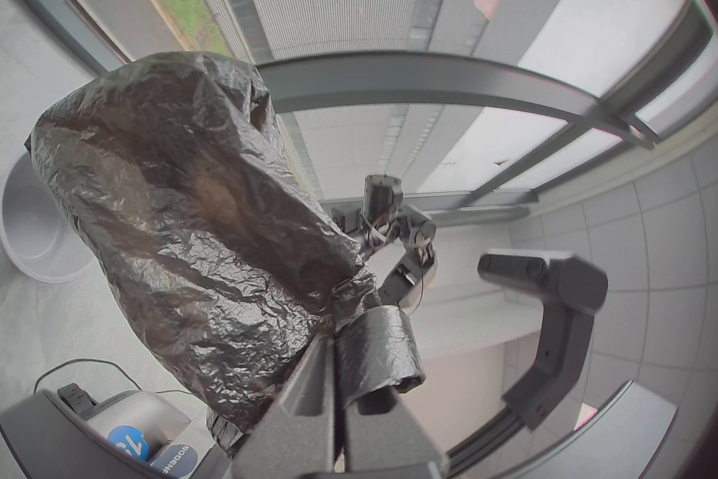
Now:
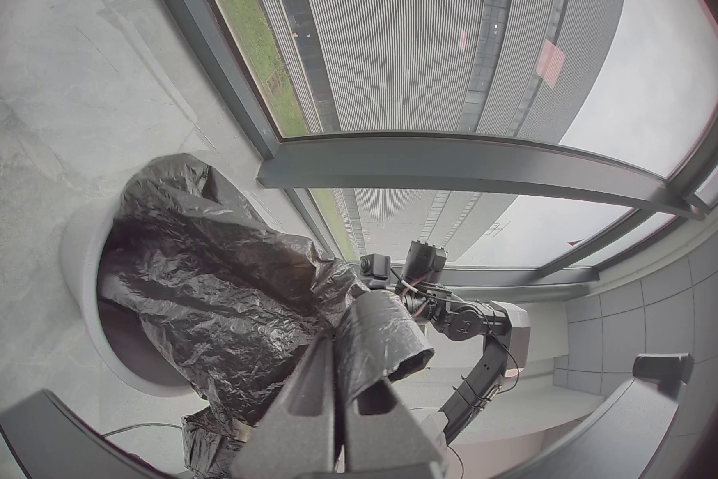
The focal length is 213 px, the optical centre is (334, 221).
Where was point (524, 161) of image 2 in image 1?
[389, 68]
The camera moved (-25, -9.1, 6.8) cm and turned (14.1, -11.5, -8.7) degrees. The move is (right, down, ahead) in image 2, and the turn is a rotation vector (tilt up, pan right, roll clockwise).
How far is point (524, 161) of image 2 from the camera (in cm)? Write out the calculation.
In image 1: (389, 68)
Lens distortion: too large to triangulate
Depth by eye ≈ 49.9 cm
